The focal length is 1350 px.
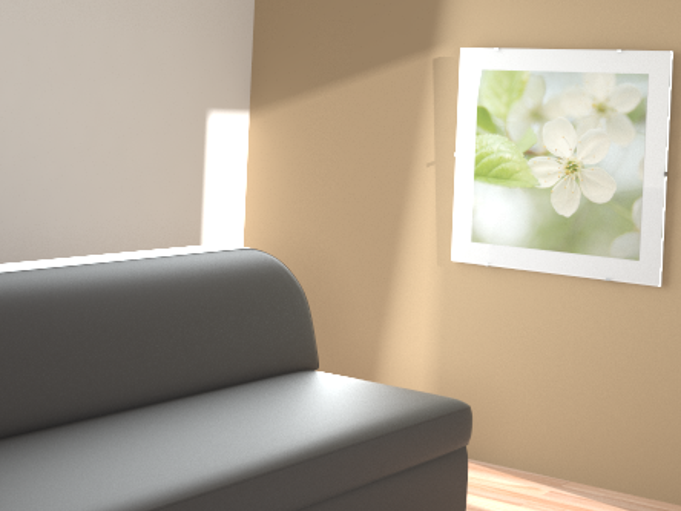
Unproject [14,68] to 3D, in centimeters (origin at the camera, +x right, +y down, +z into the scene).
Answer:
(-113, -65, 458)

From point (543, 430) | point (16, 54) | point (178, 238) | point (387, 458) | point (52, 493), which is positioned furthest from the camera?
point (178, 238)

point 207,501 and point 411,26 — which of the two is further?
point 411,26

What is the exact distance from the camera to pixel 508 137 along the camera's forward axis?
506 cm

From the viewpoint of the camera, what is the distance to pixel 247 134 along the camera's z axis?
5748 millimetres

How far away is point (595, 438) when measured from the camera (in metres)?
5.00

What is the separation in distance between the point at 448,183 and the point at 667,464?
1.28 meters

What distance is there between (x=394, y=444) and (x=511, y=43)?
194 cm

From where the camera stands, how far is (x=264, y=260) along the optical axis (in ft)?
14.5

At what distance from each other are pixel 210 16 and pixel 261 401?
2137mm

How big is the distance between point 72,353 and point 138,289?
0.38 m

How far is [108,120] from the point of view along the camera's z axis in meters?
5.00

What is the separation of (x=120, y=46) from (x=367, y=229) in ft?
4.06

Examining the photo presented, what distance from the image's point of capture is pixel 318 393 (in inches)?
158

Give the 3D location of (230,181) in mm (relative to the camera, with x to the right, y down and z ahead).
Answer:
(-464, -311, 5684)

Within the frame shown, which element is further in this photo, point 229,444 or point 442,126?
point 442,126

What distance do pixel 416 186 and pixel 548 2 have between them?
881 millimetres

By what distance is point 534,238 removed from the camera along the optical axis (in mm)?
5044

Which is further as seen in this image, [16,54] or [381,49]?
[381,49]

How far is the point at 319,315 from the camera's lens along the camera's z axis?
18.4ft

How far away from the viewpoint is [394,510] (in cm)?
380

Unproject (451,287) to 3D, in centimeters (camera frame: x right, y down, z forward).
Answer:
(42, 12, 527)

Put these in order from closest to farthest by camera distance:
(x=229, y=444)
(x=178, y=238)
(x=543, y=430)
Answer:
(x=229, y=444), (x=543, y=430), (x=178, y=238)
